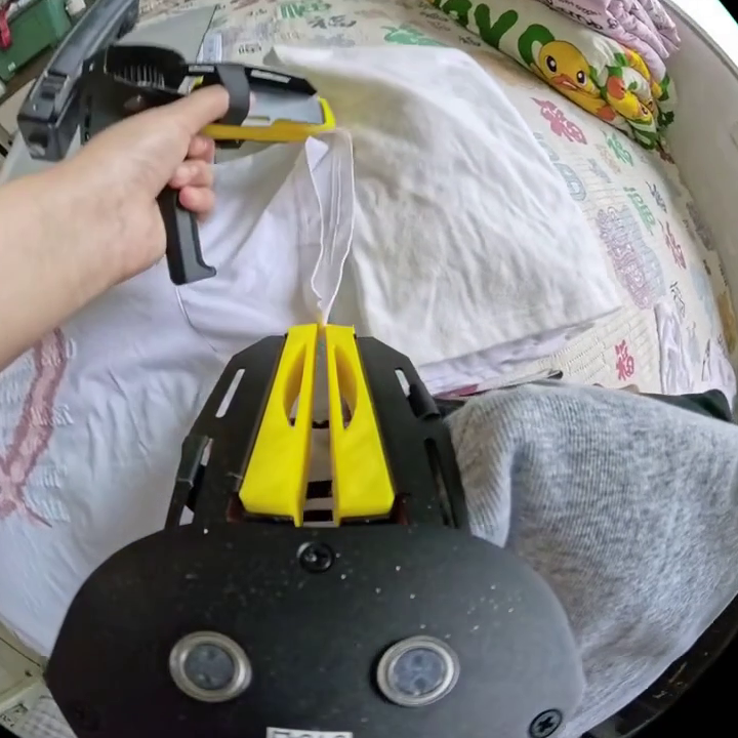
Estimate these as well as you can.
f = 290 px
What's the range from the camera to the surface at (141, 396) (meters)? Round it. 0.20 meters.
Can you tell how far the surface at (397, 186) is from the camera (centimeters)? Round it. 19 centimeters.
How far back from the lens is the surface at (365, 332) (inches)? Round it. 8 inches.
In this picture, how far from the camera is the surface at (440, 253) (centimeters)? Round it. 19 centimeters.
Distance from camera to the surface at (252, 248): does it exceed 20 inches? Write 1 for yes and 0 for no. 0
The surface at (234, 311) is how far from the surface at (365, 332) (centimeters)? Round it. 11 centimeters.
